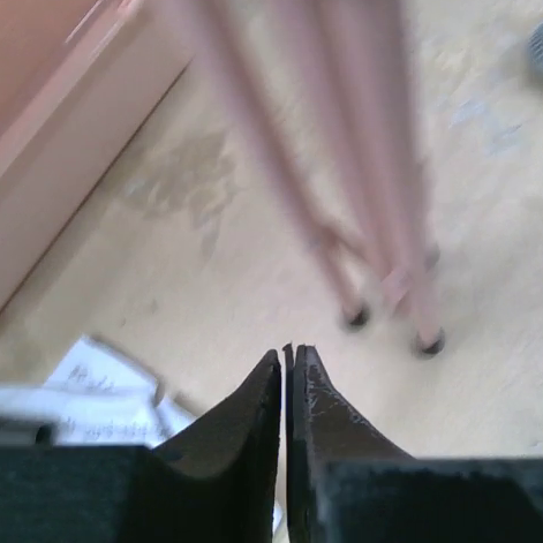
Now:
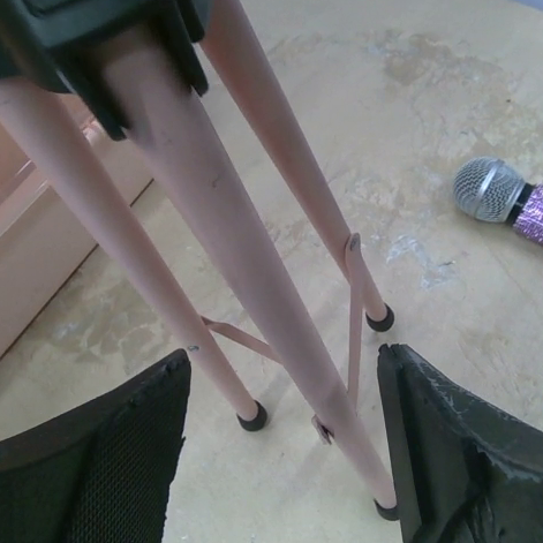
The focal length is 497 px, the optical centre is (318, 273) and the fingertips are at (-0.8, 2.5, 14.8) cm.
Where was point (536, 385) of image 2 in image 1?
out of view
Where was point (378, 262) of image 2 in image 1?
[441, 126]
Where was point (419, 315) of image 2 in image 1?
[478, 180]
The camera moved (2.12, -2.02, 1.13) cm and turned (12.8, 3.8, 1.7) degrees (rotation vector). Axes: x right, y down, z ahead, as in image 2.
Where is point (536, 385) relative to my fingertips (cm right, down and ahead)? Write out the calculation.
In image 1: out of view, so can't triangulate
Depth ≈ 35.0 cm
Right of the camera ≈ 15.5 cm
Down from the camera ≈ 8.0 cm
From the fingertips = (right, down, depth) - fingertips = (15.5, 8.0, 35.0) - (-0.8, 2.5, 14.8) = (16.3, 5.5, 20.2) cm
Is that point where the fingertips would close? no
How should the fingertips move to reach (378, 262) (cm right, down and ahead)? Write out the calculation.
In image 1: (441, 126)
Lens distortion: small
Without the rotation = (441, 126) rotated by (-12.8, -3.8, -1.7) degrees = (400, 239)
Disparity in y = 239 - 262 = -23 px
Pixels from centre = 239 - 273 = -34 px
Depth = (focal length · move down - pixels from centre · move ahead) / disparity = (497 · (-2.02) - (-34) · 1.13) / (-23) = (-1003.94 - (-38.42)) / (-23) = -965.52 / (-23) = 42.0 cm
Right of the camera = (x - centre x) · depth / focal length = (378 - 318) · 42.0 / 497 = 5.1 cm
Down from the camera = (y - centre y) · depth / focal length = (262 - 273) · 42.0 / 497 = -0.9 cm
From the fingertips = (right, down, depth) - fingertips = (5.1, -0.9, 42.0) - (-0.8, 2.5, 14.8) = (5.9, -3.4, 27.2) cm
Is that point where the fingertips would close? no
